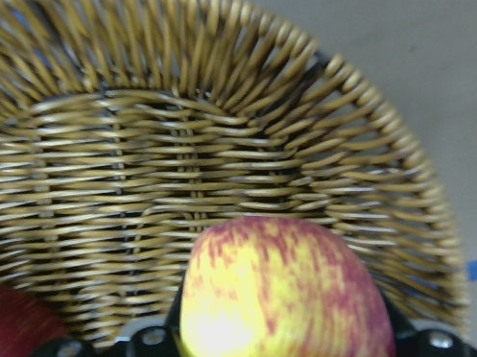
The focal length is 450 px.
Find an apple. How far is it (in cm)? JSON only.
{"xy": [281, 304], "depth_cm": 10.9}
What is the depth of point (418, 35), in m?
0.179
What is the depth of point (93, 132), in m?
0.183
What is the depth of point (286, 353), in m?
0.104
